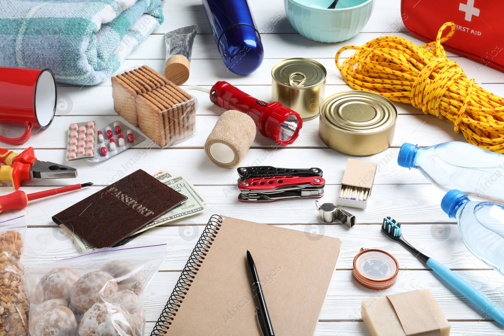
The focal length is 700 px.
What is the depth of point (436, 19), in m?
0.983
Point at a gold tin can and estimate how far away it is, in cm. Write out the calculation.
Pixel: (357, 123)
Endpoints: (319, 121), (395, 125)
Size in pixels = √((395 − 319)² + (125 − 121)²) = 76 px
True size ≈ 9.1 cm
Distance from the camera = focal length × true size / size in pixels = 700 × 9.1 / 76 = 83.8 cm
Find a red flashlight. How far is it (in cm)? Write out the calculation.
Pixel: (259, 112)
Endpoints: (212, 87), (299, 133)
Size in pixels = √((299 − 212)² + (133 − 87)²) = 98 px
True size ≈ 12.1 cm
Distance from the camera = focal length × true size / size in pixels = 700 × 12.1 / 98 = 86.4 cm
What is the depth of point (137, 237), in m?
0.741
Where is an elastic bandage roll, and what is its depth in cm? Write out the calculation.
Pixel: (230, 139)
Endpoints: (216, 164), (244, 113)
Size in pixels = √((244 − 216)² + (164 − 113)²) = 58 px
True size ≈ 6.8 cm
Distance from the camera = focal length × true size / size in pixels = 700 × 6.8 / 58 = 82.1 cm
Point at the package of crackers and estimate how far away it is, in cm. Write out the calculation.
Pixel: (155, 105)
Endpoints: (113, 76), (193, 134)
Size in pixels = √((193 − 113)² + (134 − 76)²) = 99 px
True size ≈ 12.0 cm
Distance from the camera = focal length × true size / size in pixels = 700 × 12.0 / 99 = 84.8 cm
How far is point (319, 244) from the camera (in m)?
0.718
